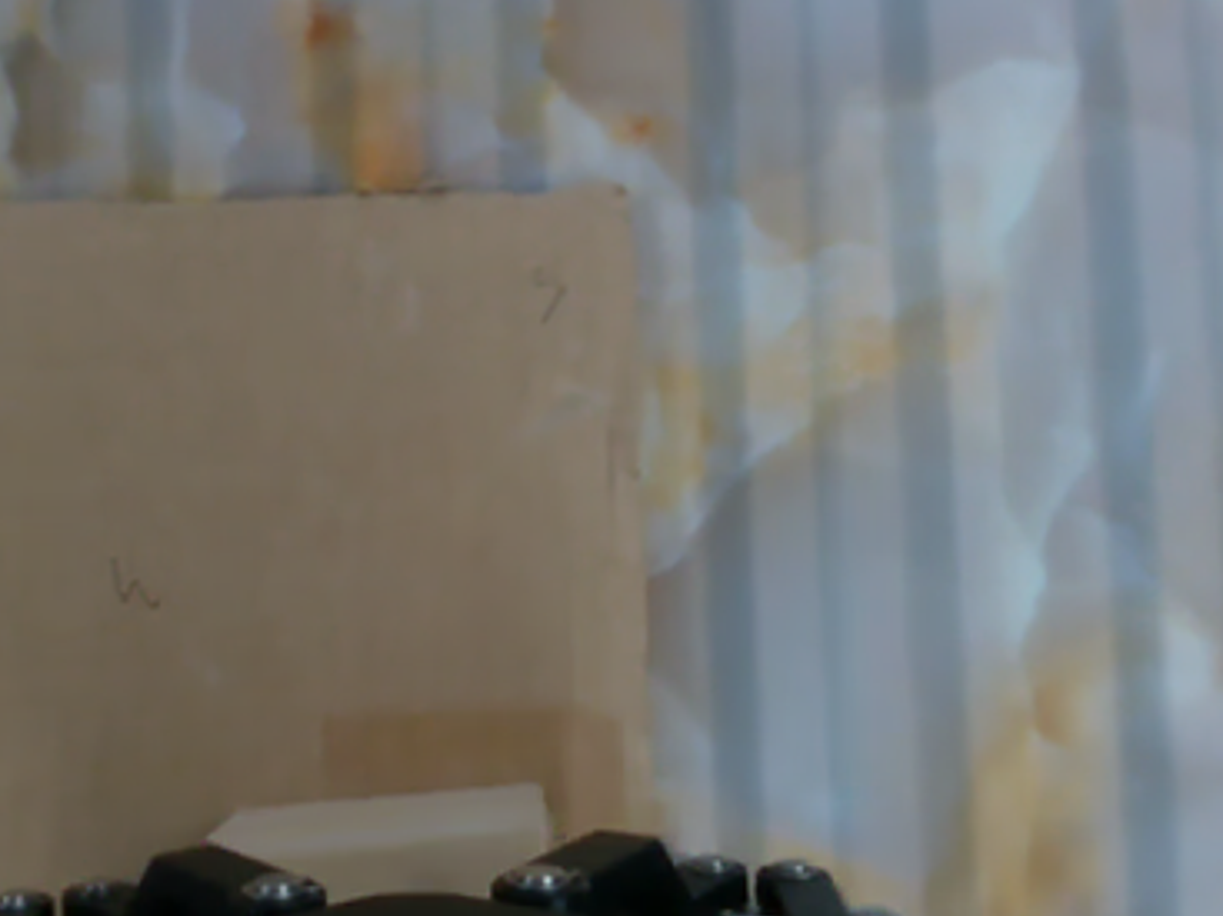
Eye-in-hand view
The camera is 0.31 m above the table.
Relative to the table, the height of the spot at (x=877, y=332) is 0.00 m.
